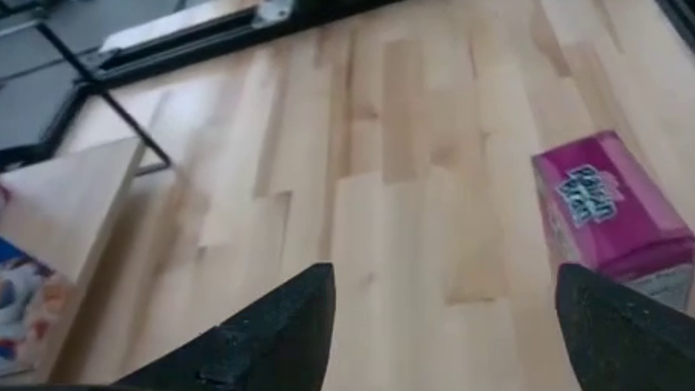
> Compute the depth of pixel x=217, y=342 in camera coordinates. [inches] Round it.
Looks like 3 inches.
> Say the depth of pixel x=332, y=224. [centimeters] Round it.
Roughly 42 centimeters.
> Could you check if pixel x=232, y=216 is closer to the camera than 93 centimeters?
yes
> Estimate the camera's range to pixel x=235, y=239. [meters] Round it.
0.45 meters, roughly.
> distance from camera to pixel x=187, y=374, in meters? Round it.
About 0.06 meters from the camera.
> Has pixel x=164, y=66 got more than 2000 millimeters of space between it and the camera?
no
